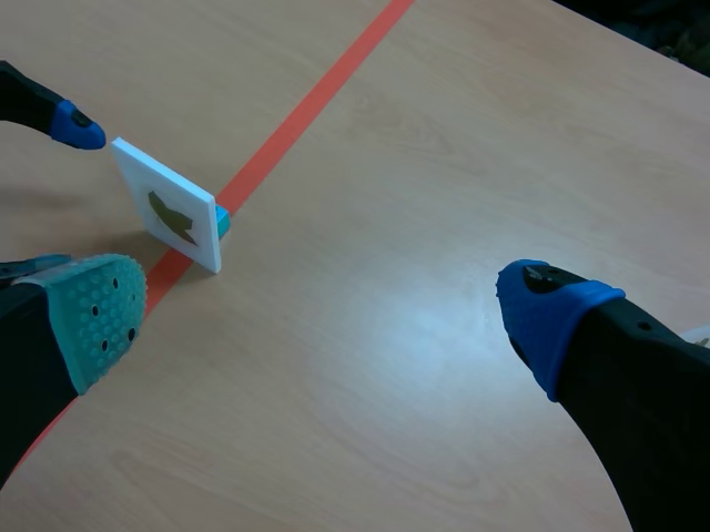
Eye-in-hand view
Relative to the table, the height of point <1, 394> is 215 mm.
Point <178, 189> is 89 mm above the table.
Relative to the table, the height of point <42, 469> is 0 mm.
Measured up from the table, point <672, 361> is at 244 mm.
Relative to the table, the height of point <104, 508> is 0 mm.
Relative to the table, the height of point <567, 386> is 214 mm.
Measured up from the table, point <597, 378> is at 226 mm.
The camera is 300 mm above the table.
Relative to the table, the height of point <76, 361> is 203 mm.
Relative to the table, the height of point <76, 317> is 208 mm.
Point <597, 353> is 228 mm above the table.
